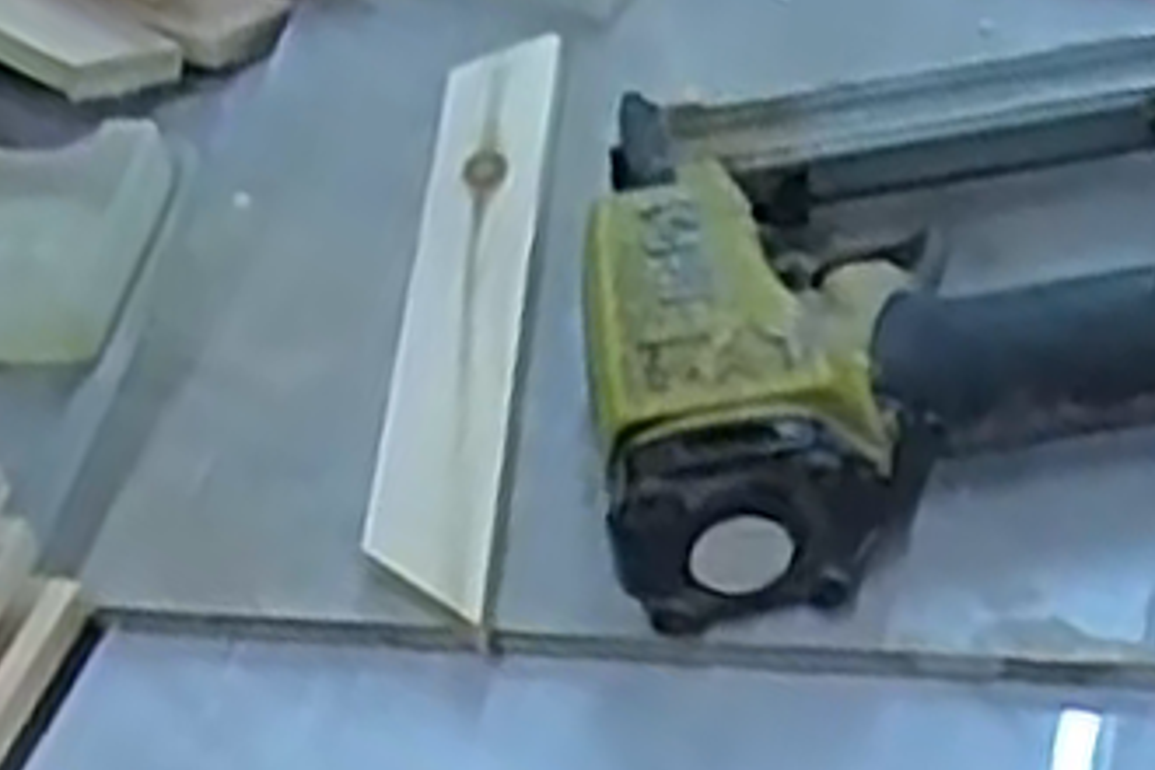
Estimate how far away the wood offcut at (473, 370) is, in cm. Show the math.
Opposite edges: (499, 49), (420, 596)
Physical size: about 12.7 cm
Size in the image = sqrt((499 - 420)^2 + (596 - 49)^2) = 553 px
Focal length: about 2260 px
Depth = focal length * physical size / size in the image = 2260 * 12.7 / 553 = 51.9 cm
